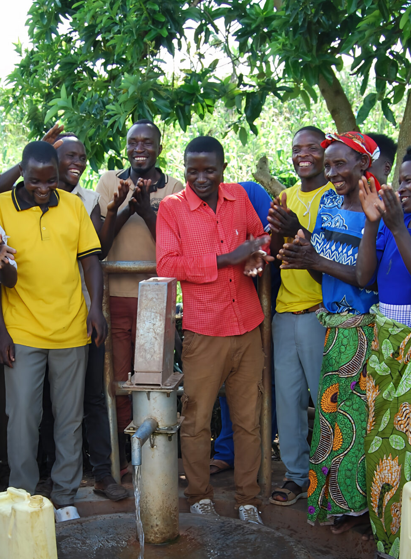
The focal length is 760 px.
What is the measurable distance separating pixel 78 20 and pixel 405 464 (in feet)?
12.8

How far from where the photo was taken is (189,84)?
5357mm

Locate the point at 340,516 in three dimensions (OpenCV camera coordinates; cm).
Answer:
(66, 116, 367)

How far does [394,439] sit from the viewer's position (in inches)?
130

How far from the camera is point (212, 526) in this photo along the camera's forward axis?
348 cm

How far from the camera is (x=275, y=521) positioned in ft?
12.9

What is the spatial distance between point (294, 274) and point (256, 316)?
0.96 ft

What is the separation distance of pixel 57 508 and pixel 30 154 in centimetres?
180

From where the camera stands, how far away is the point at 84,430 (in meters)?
4.24

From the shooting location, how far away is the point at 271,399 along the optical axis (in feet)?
14.0

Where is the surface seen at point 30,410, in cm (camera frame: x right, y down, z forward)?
(-88, 65, 369)

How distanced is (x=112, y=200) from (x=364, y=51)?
1.67m

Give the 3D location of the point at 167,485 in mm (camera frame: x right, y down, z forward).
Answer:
(-166, 908, 3253)

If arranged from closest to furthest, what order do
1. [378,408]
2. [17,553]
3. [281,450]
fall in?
[17,553], [378,408], [281,450]

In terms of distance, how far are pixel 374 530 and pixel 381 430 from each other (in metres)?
0.47

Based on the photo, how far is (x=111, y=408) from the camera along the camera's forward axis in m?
4.21

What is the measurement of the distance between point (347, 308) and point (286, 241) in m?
0.64

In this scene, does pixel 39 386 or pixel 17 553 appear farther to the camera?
pixel 39 386

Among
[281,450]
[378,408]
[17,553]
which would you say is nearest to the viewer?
[17,553]

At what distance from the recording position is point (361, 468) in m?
3.54

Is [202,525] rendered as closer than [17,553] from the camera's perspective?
No

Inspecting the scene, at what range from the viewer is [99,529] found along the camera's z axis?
3.49m

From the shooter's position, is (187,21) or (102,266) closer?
(102,266)
